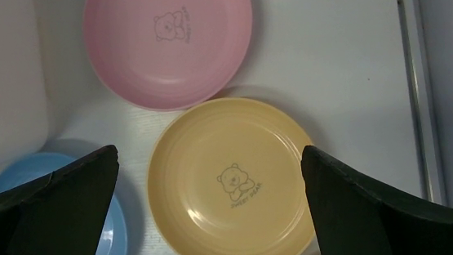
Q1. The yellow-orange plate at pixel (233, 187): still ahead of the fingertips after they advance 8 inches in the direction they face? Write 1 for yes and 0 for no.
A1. 0

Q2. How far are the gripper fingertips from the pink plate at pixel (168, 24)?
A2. 10.6 inches.

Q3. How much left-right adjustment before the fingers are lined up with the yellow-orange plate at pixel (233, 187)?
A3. Right 0.8 inches.

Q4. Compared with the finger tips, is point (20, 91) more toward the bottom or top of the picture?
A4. Top.

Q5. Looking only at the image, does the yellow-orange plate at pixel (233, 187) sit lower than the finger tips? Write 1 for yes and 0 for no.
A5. 1.

